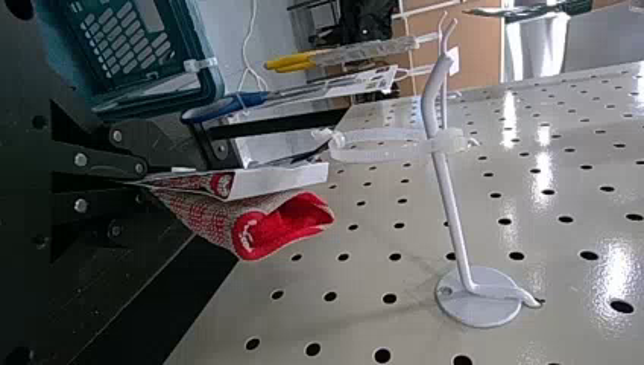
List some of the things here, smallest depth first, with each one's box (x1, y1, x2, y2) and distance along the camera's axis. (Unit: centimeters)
white metal hook stand: [421, 20, 541, 328], 13.8 cm
blue handled tool: [181, 79, 360, 125], 30.2 cm
teal plastic basket: [47, 0, 225, 119], 37.9 cm
yellow handled tool: [264, 50, 328, 73], 44.0 cm
white cable: [237, 0, 269, 91], 239.3 cm
black bag: [324, 0, 396, 46], 276.3 cm

